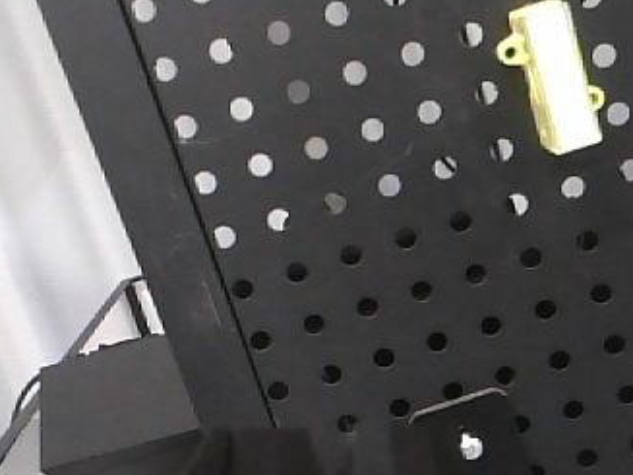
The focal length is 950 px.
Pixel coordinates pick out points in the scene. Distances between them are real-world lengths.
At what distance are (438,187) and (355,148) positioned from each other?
2.5 cm

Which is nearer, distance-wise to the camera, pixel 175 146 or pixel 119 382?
pixel 175 146

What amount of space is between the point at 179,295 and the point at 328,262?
0.139 feet

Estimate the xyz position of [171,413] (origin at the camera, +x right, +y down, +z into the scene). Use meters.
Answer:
(-0.049, 0.060, 0.323)

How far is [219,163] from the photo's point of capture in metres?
0.255

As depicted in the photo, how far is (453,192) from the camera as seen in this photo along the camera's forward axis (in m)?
0.259

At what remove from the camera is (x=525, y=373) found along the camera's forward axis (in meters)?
0.273

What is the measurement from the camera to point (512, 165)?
258 millimetres

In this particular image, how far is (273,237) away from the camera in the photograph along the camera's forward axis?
0.260 meters

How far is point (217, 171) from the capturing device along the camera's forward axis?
25.6 centimetres

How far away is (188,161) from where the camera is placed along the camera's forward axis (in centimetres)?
25.6

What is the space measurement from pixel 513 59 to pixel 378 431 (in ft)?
0.530

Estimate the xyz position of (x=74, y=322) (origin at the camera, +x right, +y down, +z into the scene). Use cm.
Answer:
(-25.0, 8.8, 99.0)

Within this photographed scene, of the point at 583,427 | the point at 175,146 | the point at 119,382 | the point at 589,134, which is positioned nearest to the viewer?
the point at 589,134

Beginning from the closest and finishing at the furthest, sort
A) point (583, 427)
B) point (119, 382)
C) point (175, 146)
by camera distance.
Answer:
1. point (175, 146)
2. point (583, 427)
3. point (119, 382)

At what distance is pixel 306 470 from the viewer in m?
0.100

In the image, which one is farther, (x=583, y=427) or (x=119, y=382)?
(x=119, y=382)

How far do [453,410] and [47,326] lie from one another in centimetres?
77.6

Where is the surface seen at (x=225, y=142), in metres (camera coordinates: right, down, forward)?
(-0.024, -0.025, 0.254)

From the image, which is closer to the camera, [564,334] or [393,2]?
[393,2]

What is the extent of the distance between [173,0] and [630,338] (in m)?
0.156

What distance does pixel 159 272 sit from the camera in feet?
0.862
